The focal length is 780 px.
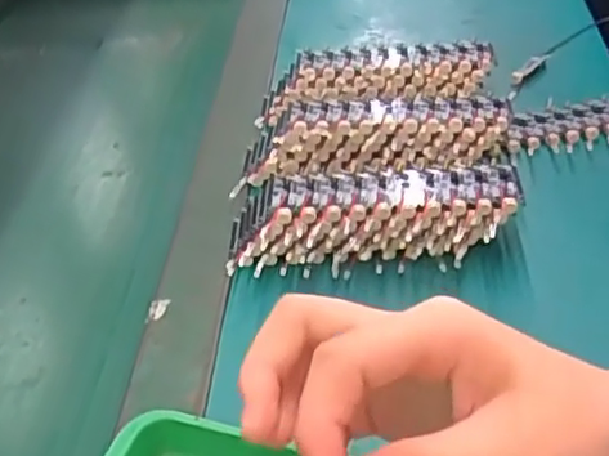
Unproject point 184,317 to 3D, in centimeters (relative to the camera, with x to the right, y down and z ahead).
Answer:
(-7.5, 5.6, 50.1)

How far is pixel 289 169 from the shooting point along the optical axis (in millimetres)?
584

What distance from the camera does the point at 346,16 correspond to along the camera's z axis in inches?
31.81

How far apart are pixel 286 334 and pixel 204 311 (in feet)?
0.810

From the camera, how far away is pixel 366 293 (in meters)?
0.501

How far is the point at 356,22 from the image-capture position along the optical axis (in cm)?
79.7

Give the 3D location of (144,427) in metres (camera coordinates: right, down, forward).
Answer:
(-0.081, 0.101, 0.406)

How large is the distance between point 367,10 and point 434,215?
1.256 ft

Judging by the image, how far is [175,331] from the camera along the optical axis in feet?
1.624

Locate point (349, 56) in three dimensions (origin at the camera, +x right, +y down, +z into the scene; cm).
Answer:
(3.8, -14.5, 65.6)

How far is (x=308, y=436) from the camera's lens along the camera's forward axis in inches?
8.70

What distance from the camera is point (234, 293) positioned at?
0.506 m

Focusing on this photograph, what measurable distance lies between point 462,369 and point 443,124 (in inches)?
13.37

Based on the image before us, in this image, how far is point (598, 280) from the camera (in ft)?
1.602

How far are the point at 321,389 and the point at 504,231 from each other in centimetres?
31.0

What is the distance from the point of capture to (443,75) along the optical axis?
624 millimetres
